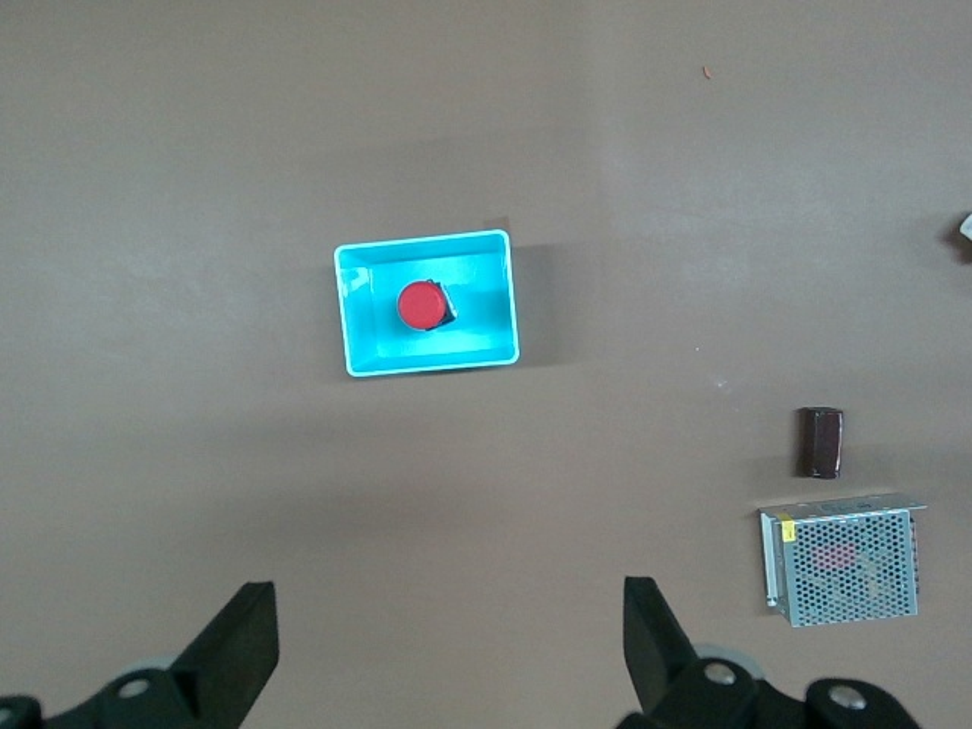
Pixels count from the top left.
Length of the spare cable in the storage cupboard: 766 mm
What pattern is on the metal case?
The metal case is covered in a grid of small round holes.
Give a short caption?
A robot gripper's view of a few objects spread out on a plain grey-brown surface.
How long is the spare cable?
The spare cable is 766 mm long.
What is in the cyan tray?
An object with a round red top is in the cyan tray.
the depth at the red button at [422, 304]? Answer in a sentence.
Measured from the camera, the red button at [422, 304] is 47.6 cm away.
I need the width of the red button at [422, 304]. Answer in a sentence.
To grasp the red button at [422, 304], the gripper must open about 4.1 cm.
